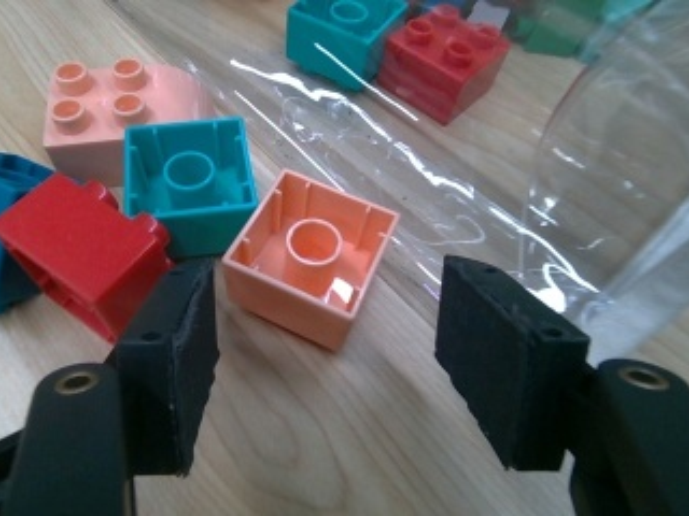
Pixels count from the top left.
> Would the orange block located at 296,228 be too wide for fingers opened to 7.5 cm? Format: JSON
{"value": false}
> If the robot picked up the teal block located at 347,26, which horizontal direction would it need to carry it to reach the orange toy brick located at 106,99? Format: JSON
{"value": "left"}
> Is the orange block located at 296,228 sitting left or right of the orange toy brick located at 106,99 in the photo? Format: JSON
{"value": "right"}
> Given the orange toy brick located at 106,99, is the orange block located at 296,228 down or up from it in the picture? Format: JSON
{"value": "down"}
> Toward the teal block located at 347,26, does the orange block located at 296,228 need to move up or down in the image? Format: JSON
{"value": "up"}
